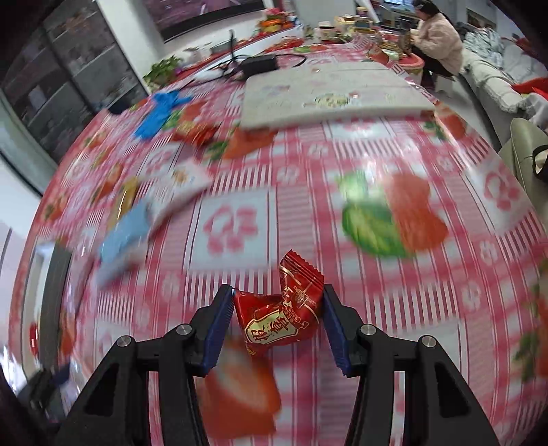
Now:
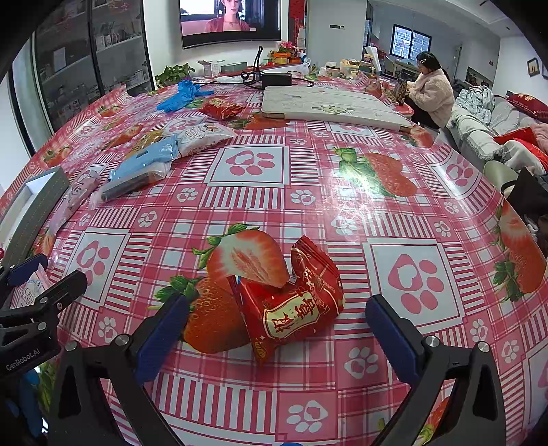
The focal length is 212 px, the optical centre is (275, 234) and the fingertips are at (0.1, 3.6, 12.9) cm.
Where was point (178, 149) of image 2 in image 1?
[149, 222]
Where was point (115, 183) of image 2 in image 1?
[103, 272]
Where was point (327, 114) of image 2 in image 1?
[324, 112]
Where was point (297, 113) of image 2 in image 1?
[284, 119]
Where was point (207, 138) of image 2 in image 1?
[176, 197]
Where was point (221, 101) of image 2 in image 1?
[191, 124]
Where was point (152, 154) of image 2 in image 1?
[126, 231]
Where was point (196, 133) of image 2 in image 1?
[165, 190]
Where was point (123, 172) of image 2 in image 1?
[106, 258]
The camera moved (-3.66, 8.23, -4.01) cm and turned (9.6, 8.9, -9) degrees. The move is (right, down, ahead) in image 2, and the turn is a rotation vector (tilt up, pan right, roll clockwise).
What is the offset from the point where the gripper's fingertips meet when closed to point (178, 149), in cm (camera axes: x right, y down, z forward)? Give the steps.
Same point in image 1: (149, 222)
Lens distortion: too large to triangulate
Depth ≈ 19.0 cm
Right of the camera ≈ -10.1 cm
Down from the camera ≈ -8.9 cm
Offset = (right, down, depth) - fingertips = (-10.1, -8.9, 19.0) - (0.1, 3.6, 12.9) = (-10.2, -12.5, 6.1) cm
Would the fingertips close on that exact spot? no
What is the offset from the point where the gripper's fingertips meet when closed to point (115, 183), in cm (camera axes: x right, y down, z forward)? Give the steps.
Same point in image 1: (103, 272)
Lens distortion: too large to triangulate
Depth ≈ 16.3 cm
Right of the camera ≈ -16.2 cm
Down from the camera ≈ -5.2 cm
Offset = (right, down, depth) - fingertips = (-16.2, -5.2, 16.3) - (0.1, 3.6, 12.9) = (-16.3, -8.8, 3.4) cm
Would the fingertips close on that exact spot? no
